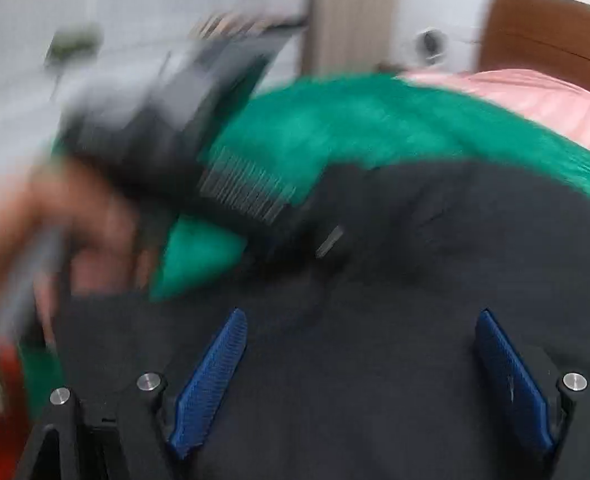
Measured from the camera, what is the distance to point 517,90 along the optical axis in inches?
43.95

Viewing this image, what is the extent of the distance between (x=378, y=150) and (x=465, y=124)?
0.307 metres

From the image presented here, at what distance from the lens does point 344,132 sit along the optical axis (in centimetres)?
67.1

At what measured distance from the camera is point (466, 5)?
5.065ft

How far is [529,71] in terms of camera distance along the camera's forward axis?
129.8 cm

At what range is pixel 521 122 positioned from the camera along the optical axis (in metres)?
0.818

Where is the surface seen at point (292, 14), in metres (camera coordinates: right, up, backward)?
(-0.082, 1.577, -2.090)

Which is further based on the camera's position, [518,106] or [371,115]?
[518,106]

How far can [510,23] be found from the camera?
1.328 meters

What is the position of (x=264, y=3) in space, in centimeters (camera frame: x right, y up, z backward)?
(-28.3, 160.7, -199.6)

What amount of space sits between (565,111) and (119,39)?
91.07 inches

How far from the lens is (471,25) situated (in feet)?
5.205

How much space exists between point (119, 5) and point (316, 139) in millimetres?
1835

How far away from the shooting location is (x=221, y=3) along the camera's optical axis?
1858 millimetres

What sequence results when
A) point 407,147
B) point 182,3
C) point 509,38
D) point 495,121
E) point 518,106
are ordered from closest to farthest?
point 407,147, point 495,121, point 518,106, point 509,38, point 182,3

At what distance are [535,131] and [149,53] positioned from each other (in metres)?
1.958

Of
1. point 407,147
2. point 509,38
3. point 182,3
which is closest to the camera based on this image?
point 407,147

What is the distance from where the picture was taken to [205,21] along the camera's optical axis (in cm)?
184.2

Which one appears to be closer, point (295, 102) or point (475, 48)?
point (295, 102)

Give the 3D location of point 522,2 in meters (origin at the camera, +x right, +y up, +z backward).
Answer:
(1.149, 1.269, -1.215)

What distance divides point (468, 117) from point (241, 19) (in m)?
1.740

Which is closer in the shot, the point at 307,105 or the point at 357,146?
the point at 357,146

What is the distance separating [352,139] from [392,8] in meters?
2.004
